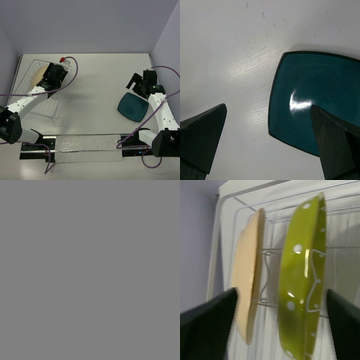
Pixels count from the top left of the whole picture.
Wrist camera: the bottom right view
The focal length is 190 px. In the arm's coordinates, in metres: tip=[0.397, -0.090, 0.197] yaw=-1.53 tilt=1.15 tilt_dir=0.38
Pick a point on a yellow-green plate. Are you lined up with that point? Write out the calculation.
Yellow-green plate: pixel (304, 282)
Where the gripper would land if it went straight down: (283, 291)
Error right in the picture ≈ 0.019 m
Error up in the picture ≈ 0.006 m
Picture right, in the arm's axes = (cos(yaw), sin(yaw)) = (cos(-1.53), sin(-1.53)) = (0.041, -0.999)
Picture up, in the arm's axes = (-sin(yaw), cos(yaw)) = (0.999, 0.041)
Move = error right · picture right + error up · picture up = 0.019 · (0.041, -0.999) + 0.006 · (0.999, 0.041) = (0.007, -0.019) m
Target = tip + move = (0.397, -0.090) + (0.007, -0.019) = (0.404, -0.109) m
Distance to move = √(0.007² + (-0.019)²) = 0.02025 m
Lined up (within 0.02 m)? 0.02025 ≥ 0.02, so no
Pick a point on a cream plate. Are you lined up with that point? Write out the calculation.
Cream plate: pixel (248, 282)
Where the gripper would land if it went straight down: (283, 291)
Error right in the picture ≈ -0.070 m
Error up in the picture ≈ 0.012 m
Picture right, in the arm's axes = (cos(yaw), sin(yaw)) = (cos(-1.53), sin(-1.53)) = (0.041, -0.999)
Picture up, in the arm's axes = (-sin(yaw), cos(yaw)) = (0.999, 0.041)
Move = error right · picture right + error up · picture up = -0.070 · (0.041, -0.999) + 0.012 · (0.999, 0.041) = (0.009, 0.070) m
Target = tip + move = (0.397, -0.090) + (0.009, 0.070) = (0.406, -0.020) m
Distance to move = √(0.009² + 0.070²) = 0.071 m
Lined up (within 0.02 m)? 0.071 ≥ 0.02, so no
